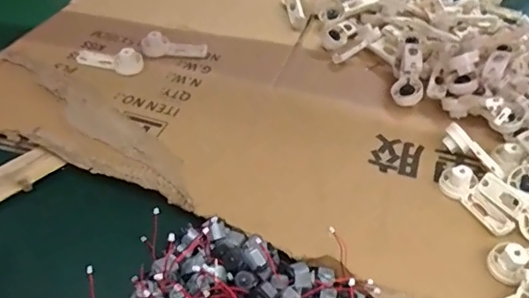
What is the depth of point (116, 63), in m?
0.704
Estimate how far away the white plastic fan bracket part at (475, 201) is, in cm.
54.7
